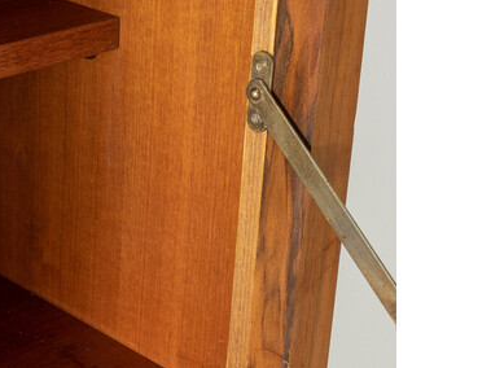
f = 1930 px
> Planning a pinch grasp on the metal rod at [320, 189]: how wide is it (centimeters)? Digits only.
1.1
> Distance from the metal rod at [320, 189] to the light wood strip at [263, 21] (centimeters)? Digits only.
8.4
